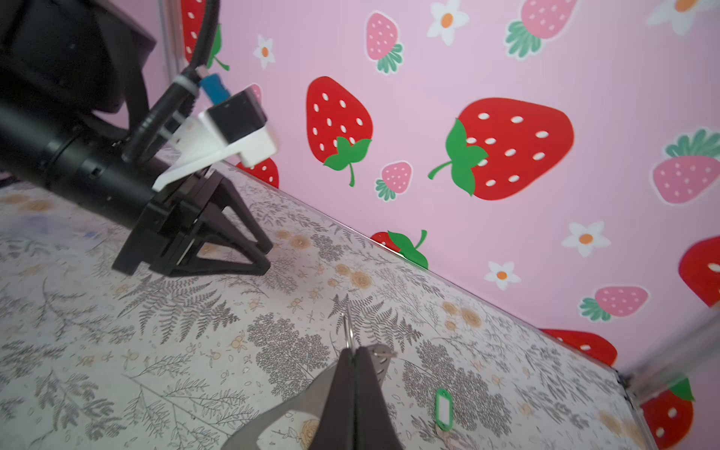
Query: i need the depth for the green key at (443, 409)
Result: Approx. 331 millimetres
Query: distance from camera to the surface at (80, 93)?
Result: Approx. 158 millimetres
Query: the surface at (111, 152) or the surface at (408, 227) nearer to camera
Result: The surface at (111, 152)
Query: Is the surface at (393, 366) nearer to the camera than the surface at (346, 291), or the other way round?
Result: The surface at (393, 366)
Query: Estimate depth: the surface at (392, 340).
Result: Approx. 396 millimetres
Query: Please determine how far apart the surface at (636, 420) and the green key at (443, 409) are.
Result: Approx. 343 millimetres
